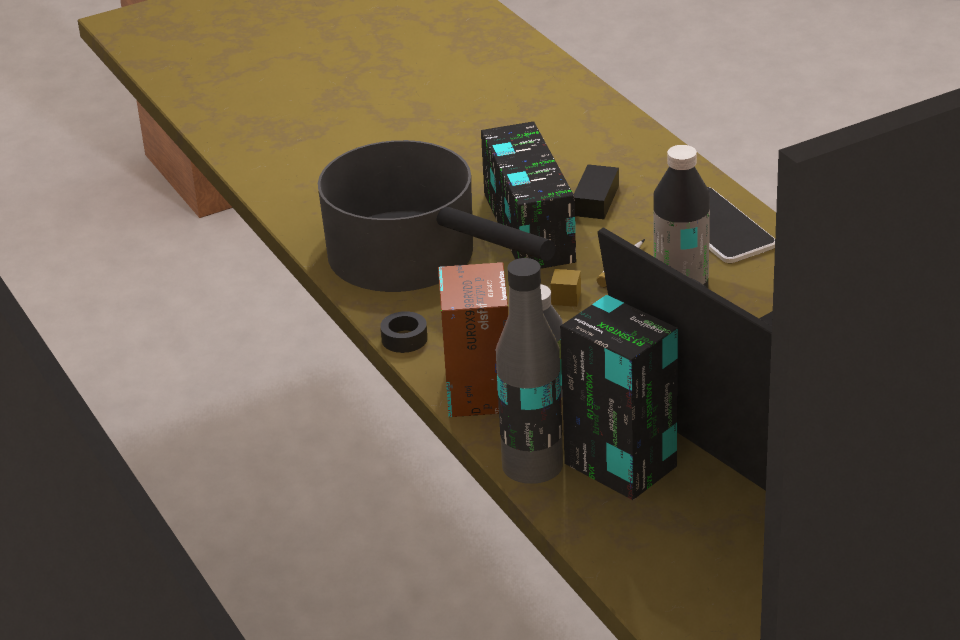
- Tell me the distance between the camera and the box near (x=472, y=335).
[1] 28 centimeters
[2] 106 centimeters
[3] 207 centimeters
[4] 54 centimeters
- [3]
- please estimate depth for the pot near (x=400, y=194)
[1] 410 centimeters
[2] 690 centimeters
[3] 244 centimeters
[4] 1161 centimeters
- [3]
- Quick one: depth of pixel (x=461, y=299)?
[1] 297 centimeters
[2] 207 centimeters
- [2]
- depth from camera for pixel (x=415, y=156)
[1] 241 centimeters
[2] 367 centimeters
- [1]
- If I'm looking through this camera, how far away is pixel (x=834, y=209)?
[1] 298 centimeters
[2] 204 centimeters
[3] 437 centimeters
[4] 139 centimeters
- [4]
